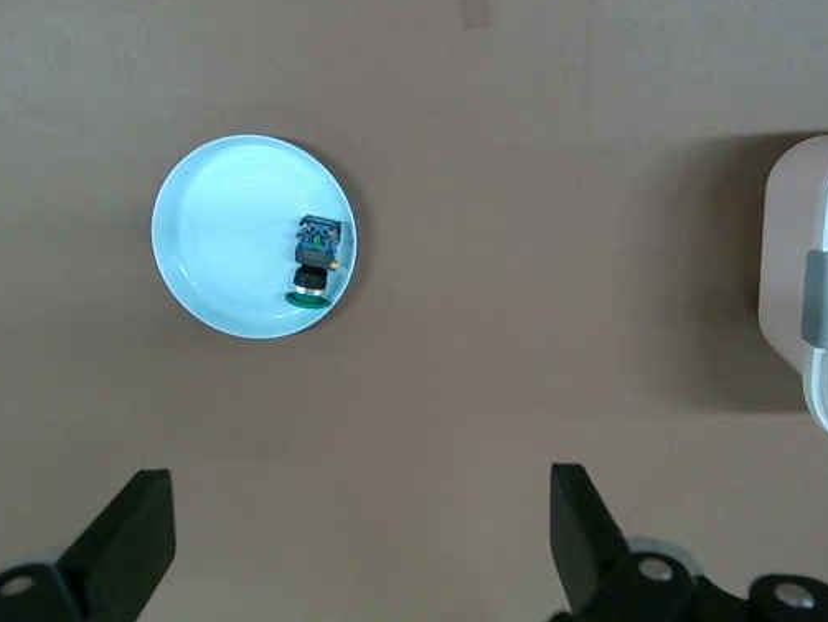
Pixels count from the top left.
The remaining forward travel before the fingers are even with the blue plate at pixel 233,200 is 0.419 m.
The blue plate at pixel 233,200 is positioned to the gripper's left.
